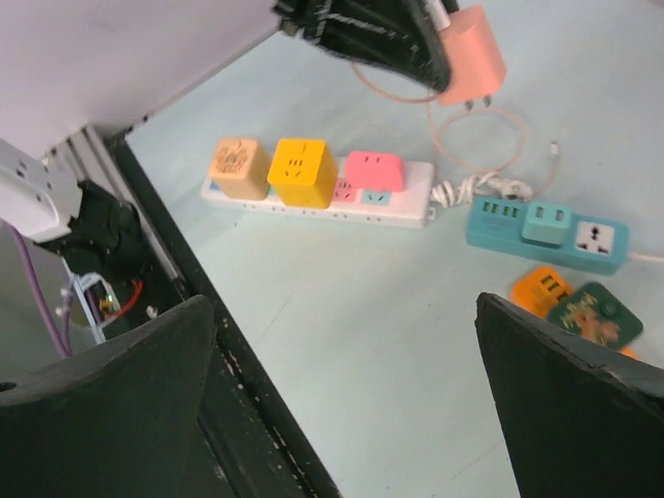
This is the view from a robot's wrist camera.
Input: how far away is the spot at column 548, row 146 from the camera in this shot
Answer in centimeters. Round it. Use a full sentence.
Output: The spot at column 548, row 146 lies at roughly 54 cm from the camera.
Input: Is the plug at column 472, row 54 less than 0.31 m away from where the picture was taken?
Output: Yep.
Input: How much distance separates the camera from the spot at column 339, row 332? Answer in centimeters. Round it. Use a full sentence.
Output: The camera sees the spot at column 339, row 332 at a depth of 50 cm.
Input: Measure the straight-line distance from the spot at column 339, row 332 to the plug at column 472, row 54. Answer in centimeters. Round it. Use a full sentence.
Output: A straight line from the spot at column 339, row 332 to the plug at column 472, row 54 would be 34 cm long.
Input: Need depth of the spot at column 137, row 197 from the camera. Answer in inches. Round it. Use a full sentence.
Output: The z-distance from the camera to the spot at column 137, row 197 is 26 in.
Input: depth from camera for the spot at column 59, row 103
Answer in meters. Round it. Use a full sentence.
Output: The range from the camera to the spot at column 59, row 103 is 0.71 m.
